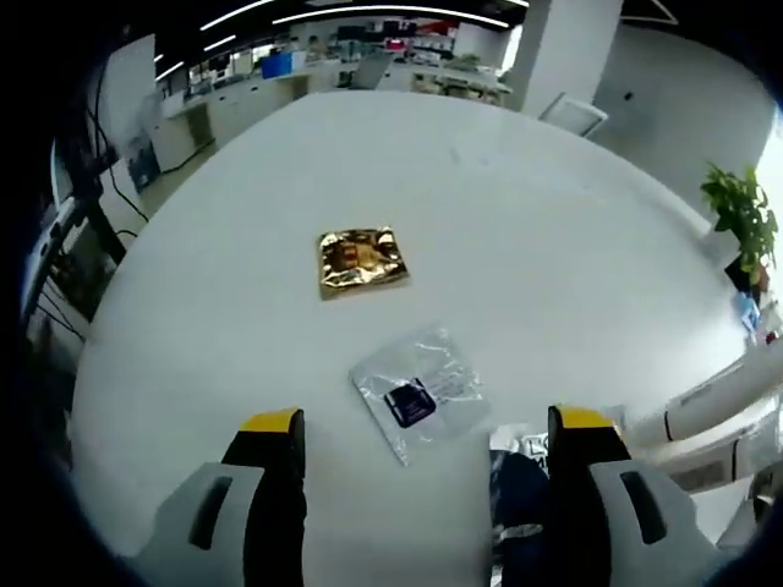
The gold foil packet at (x=361, y=259) measures 62 millimeters across.
The straight-line distance between the dark sachet at (x=520, y=489) and the gold foil packet at (x=361, y=259) is 186 millimeters.
Seen from the camera, of the dark sachet at (x=520, y=489) and the gold foil packet at (x=361, y=259) the further one is the gold foil packet.
